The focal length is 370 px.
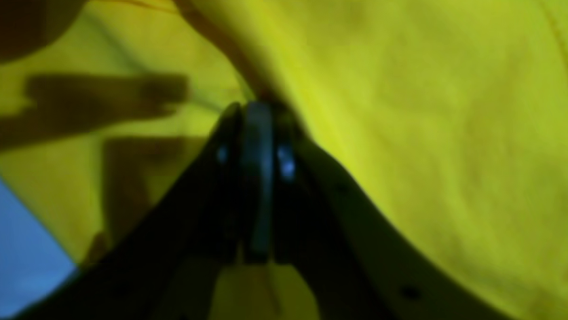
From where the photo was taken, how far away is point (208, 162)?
0.286ft

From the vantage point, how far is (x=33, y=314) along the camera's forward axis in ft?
0.165

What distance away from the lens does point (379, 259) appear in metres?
0.065

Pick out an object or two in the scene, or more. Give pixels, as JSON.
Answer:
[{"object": "T-shirt", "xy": [440, 85]}]

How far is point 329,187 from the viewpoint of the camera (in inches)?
3.23

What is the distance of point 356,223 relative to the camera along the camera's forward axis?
0.240 feet

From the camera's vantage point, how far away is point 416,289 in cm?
6.0

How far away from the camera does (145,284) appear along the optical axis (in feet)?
0.189

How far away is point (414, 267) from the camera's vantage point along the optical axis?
0.211 feet
